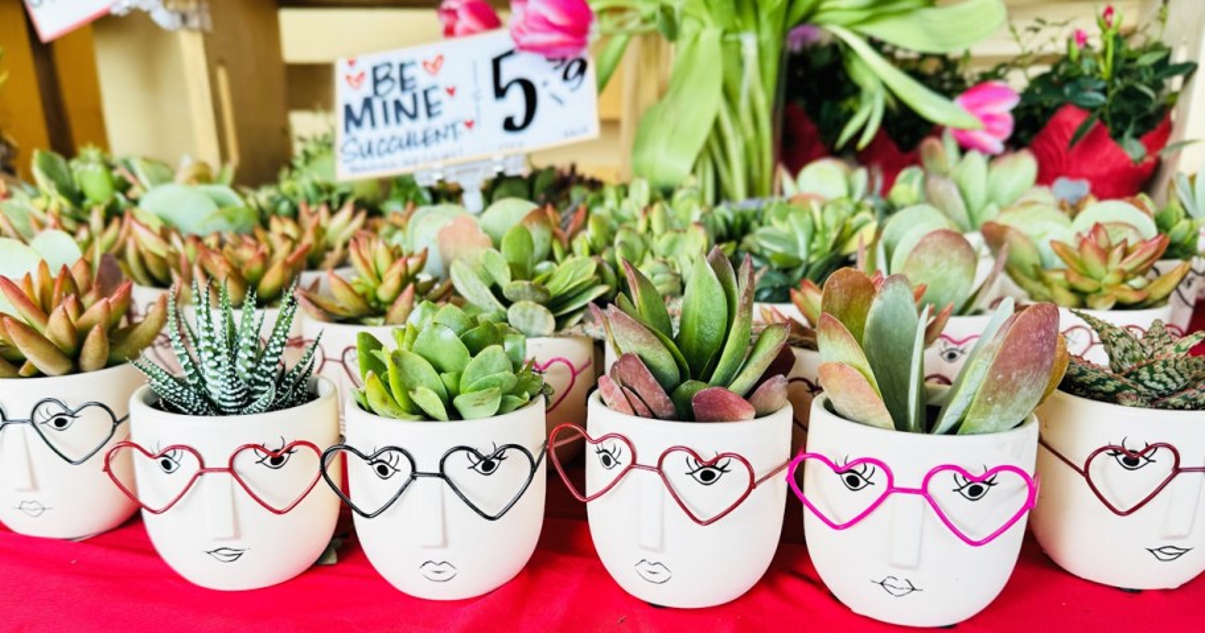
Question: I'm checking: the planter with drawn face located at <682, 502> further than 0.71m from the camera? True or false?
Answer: false

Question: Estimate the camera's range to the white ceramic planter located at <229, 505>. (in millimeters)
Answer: 358

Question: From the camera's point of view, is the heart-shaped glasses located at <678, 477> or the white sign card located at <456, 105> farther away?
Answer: white sign card

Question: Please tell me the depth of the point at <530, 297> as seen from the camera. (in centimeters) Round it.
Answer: 44

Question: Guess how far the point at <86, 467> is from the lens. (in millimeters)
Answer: 402

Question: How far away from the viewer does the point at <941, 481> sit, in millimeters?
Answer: 327

